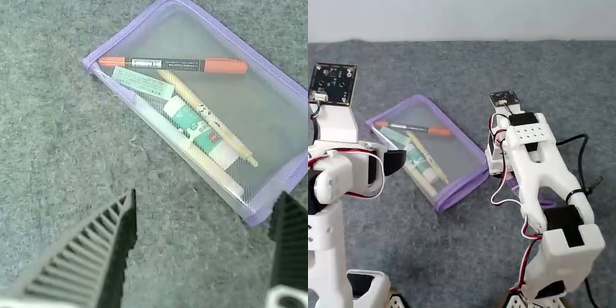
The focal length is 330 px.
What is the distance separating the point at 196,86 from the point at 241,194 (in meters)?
0.11

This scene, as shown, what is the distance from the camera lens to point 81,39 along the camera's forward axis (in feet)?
1.10

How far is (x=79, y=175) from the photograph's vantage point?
308 millimetres

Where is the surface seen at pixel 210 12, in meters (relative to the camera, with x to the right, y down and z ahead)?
(0.059, -0.147, 0.337)

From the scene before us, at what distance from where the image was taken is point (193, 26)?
33.5cm

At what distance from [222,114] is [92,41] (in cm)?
15.1

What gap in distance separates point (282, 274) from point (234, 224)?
8.63 inches

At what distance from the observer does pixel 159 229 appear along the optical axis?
29.7 cm

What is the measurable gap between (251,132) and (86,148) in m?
0.16

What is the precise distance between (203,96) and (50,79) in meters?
0.15

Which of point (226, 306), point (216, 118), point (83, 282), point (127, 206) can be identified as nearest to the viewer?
point (83, 282)

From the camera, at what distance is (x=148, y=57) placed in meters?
0.33

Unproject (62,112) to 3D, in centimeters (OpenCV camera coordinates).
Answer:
(-8.9, -4.0, 32.0)

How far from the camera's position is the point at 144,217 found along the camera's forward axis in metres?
0.30

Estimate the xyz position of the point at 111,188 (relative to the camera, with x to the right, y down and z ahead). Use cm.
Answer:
(-4.0, 3.2, 30.5)

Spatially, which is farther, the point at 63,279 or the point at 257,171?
the point at 257,171

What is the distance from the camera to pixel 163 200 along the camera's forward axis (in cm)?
30.2

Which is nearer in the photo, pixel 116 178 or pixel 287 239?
pixel 287 239

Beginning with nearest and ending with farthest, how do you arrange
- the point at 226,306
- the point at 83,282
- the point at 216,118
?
the point at 83,282 < the point at 226,306 < the point at 216,118

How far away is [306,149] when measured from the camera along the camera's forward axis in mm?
307

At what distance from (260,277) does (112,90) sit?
0.22m

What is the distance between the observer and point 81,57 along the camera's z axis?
0.33m
